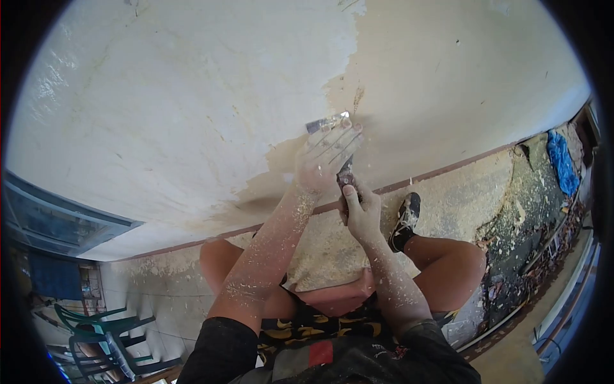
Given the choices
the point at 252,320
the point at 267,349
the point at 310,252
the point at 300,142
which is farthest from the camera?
the point at 310,252

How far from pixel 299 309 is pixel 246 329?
0.27m

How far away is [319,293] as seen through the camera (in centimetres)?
59.3

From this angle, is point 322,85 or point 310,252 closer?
point 322,85

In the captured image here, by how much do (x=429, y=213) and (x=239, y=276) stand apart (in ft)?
2.58

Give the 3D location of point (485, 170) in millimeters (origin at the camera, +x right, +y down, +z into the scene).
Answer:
(927, -114, 699)

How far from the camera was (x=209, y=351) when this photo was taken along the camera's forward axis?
159 millimetres

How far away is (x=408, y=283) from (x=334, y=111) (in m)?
0.32

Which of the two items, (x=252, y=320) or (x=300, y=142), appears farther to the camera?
(x=300, y=142)

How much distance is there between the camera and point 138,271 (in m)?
1.00

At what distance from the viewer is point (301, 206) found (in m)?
0.31

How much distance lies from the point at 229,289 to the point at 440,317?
0.42 m

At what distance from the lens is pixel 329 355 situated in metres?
0.21

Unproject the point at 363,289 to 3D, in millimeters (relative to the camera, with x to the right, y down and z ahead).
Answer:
(172, 297, 535)

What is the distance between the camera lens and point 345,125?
0.848 feet

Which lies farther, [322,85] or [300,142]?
[300,142]

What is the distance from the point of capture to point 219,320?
0.20 metres

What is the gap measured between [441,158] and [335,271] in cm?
60.1

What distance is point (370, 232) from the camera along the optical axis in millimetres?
305

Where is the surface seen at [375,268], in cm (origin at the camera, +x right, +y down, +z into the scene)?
(12.3, 13.6, 32.2)

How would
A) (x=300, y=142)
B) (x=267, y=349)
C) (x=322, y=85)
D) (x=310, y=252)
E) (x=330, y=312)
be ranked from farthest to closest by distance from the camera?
(x=310, y=252) → (x=330, y=312) → (x=267, y=349) → (x=300, y=142) → (x=322, y=85)

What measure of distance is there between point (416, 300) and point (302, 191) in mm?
292

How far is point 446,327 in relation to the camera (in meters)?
0.58
